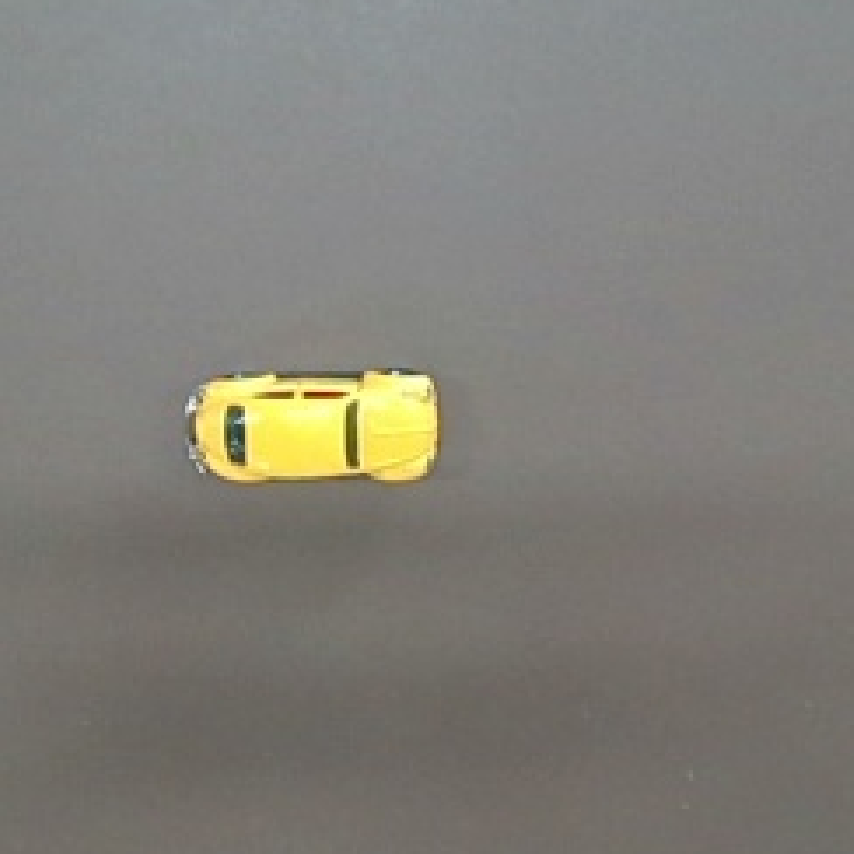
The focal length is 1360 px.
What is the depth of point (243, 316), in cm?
59.9
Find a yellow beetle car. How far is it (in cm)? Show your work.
Pixel: (257, 428)
Opposite edges: (187, 425), (439, 425)
Apparent size = 439 - 187 = 252 px
Real size ≈ 11.0 cm
Depth = focal length · real size / apparent size = 1360 · 11.0 / 252 = 59.4 cm
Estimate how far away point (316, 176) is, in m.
0.586
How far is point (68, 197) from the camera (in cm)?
58.5
